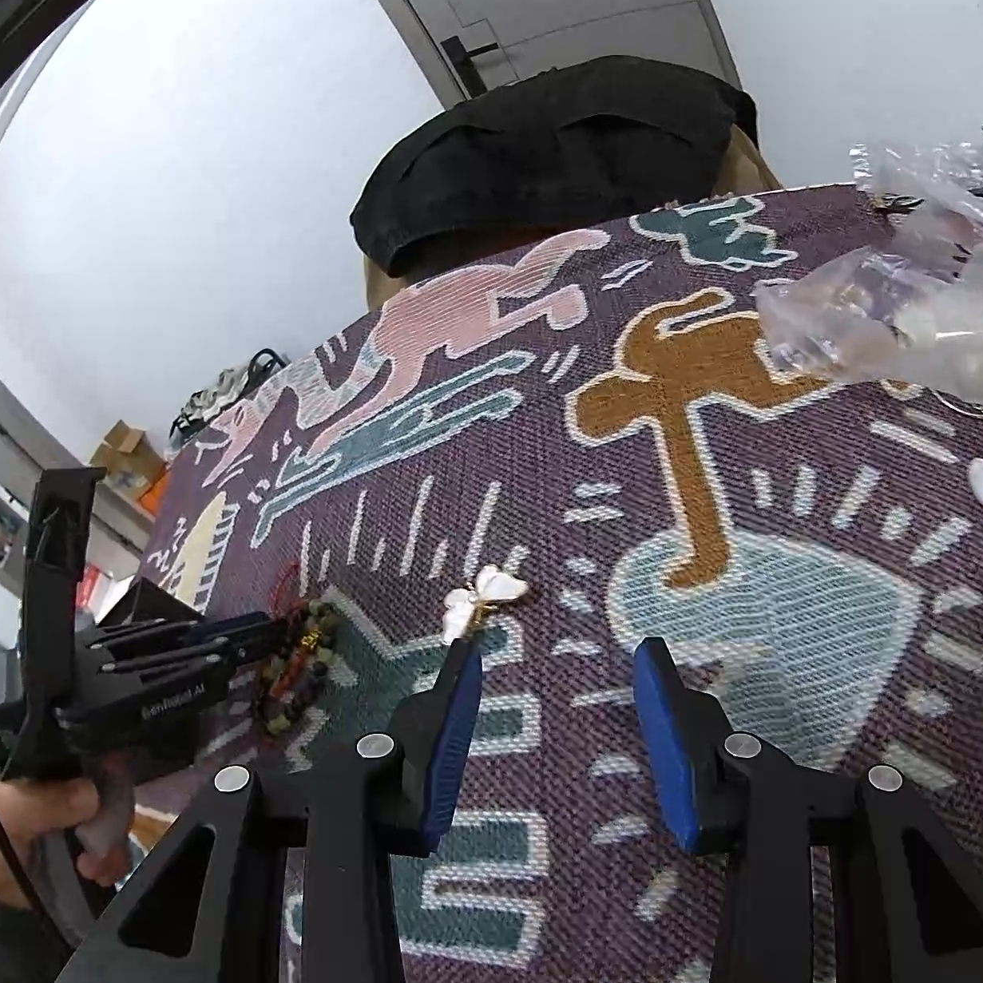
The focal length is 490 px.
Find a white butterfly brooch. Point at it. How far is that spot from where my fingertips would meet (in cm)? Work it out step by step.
Where the fingertips would meet: at (558, 664), depth ~ 12.9 cm
White butterfly brooch: at (495, 585), depth ~ 19.9 cm
Forward = object depth - fingertip depth = 19.9 - 12.9 = 7.0 cm
Right of the fingertips ~ -2.5 cm
Down from the fingertips ~ -1.3 cm
Distance = sqrt(forward**2 + right**2 + down**2) = sqrt(7.0**2 + (-2.5)**2 + (-1.3)**2) = 7.5 cm
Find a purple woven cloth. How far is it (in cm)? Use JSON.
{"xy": [575, 412], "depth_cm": 24.7}
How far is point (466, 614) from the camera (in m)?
0.20
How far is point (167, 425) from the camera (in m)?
1.82
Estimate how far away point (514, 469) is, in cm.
24.4
